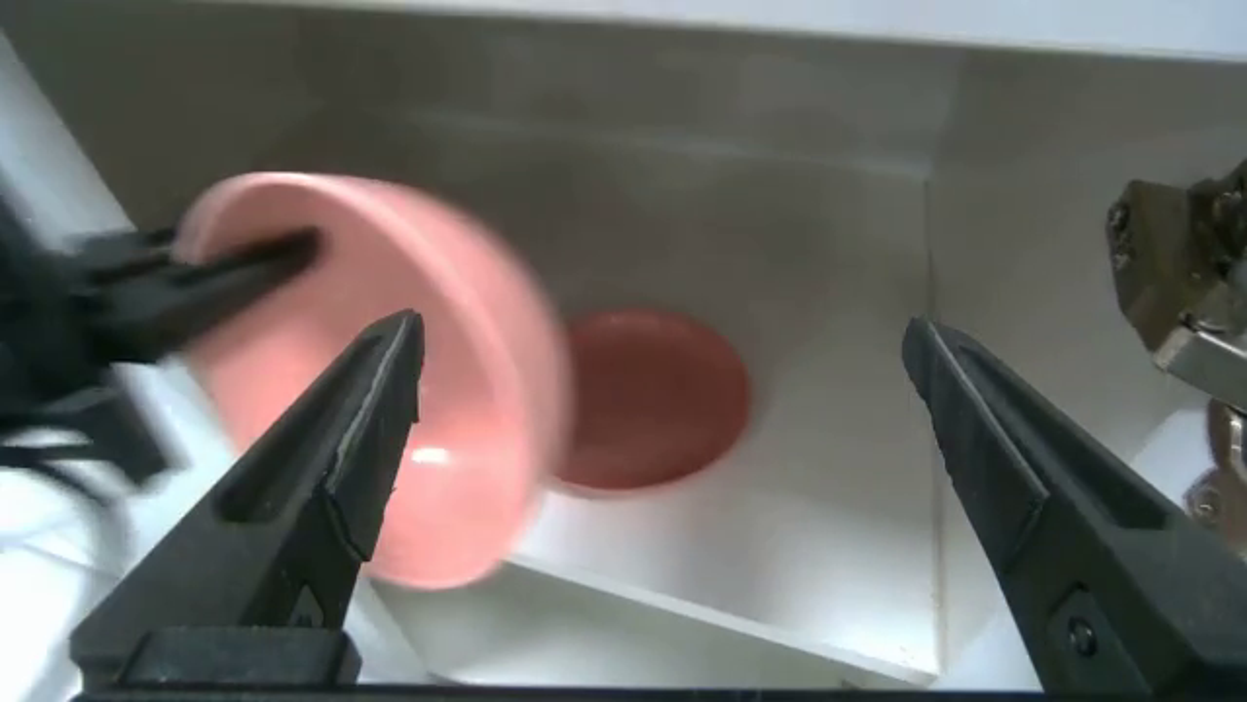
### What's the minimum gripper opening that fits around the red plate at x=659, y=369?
0.117 metres

